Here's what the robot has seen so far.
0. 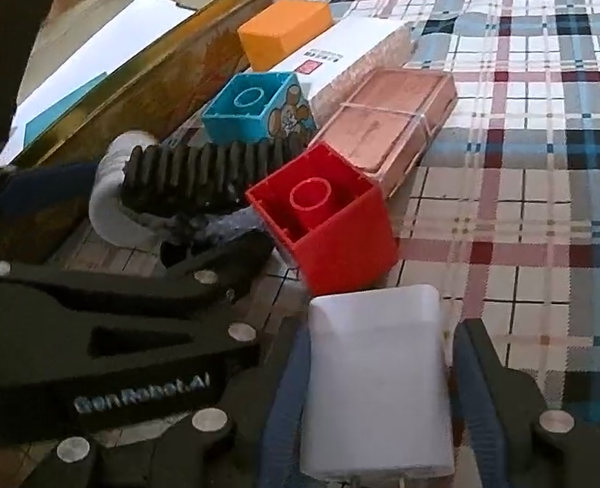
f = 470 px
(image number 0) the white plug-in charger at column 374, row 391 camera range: 0.103 metres.
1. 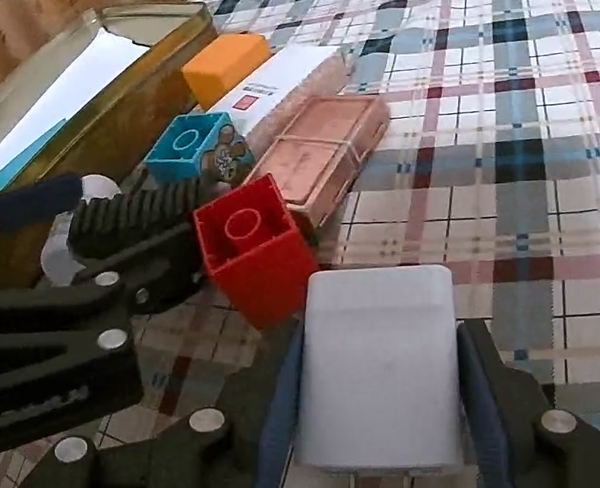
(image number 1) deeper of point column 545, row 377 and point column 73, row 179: Point column 73, row 179.
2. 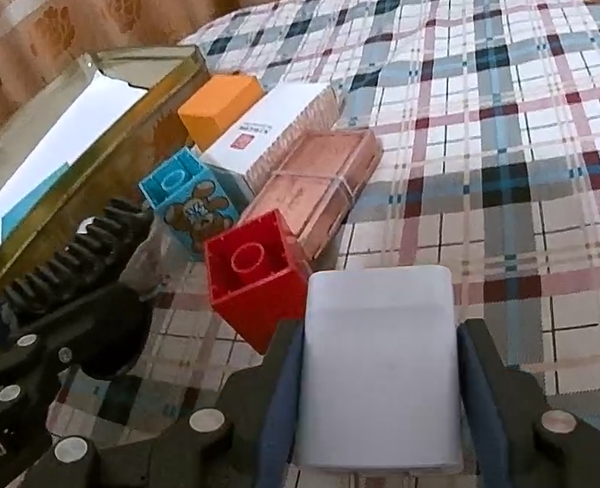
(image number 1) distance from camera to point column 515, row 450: 0.067 metres.
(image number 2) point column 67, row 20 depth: 0.628 metres.
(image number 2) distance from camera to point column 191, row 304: 0.216 metres.
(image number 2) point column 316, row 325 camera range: 0.116 metres.
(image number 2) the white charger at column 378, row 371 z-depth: 0.105 metres.
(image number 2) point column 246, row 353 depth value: 0.186 metres.
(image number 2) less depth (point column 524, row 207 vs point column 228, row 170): Point column 524, row 207.
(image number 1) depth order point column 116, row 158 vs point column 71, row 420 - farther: Point column 116, row 158.
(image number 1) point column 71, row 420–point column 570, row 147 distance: 0.197 metres.
